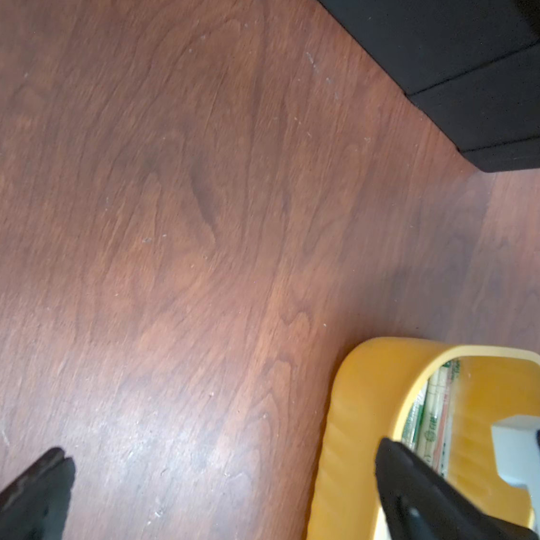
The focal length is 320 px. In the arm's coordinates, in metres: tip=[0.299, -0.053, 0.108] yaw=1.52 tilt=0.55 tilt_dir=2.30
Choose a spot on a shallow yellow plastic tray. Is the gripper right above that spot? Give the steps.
Shallow yellow plastic tray: at (504, 386)
Spot straight below the gripper: (162, 348)
Offset right in the picture ≈ 0.255 m
Offset up in the picture ≈ -0.050 m
Picture right, in the arm's axes = (cos(yaw), sin(yaw)) = (cos(1.52), sin(1.52)) = (0.051, 0.999)
Picture up, in the arm's axes = (-sin(yaw), cos(yaw)) = (-0.999, 0.051)
Move = offset right * picture right + offset up * picture up = 0.255 * (0.051, 0.999) + (-0.050) * (-0.999, 0.051) = (0.063, 0.252) m
New position = tip + move = (0.299, -0.053) + (0.063, 0.252) = (0.362, 0.199) m
Length of the move = sqrt(0.063^2 + 0.252^2) = 0.260 m
Lined up (within 0.02 m)? 0.260 >= 0.02, so no
